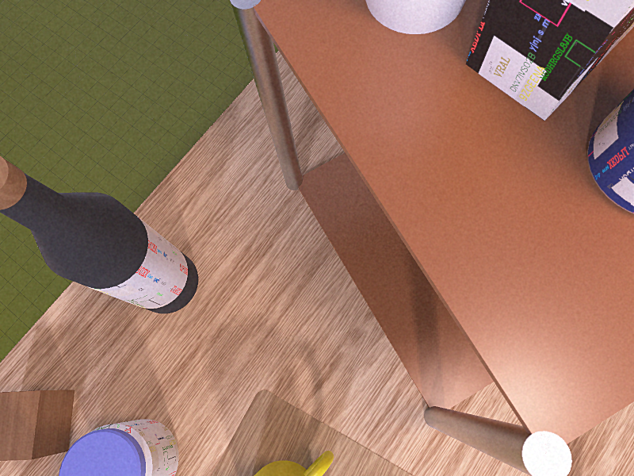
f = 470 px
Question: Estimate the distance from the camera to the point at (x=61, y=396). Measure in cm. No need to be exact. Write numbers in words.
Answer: fifty-one centimetres

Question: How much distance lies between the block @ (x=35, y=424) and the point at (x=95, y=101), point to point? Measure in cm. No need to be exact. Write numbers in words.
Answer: one hundred twenty-four centimetres

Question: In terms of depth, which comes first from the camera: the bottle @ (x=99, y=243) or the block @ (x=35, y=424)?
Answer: the bottle

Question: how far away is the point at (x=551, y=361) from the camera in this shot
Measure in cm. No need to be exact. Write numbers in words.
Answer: twenty-three centimetres

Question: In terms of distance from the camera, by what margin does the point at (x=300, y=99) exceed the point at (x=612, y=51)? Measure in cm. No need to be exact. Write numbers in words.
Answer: thirty-five centimetres

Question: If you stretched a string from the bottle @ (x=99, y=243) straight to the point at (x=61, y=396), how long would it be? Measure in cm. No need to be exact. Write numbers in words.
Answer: twenty-five centimetres

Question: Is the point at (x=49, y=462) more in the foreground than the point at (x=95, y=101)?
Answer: yes

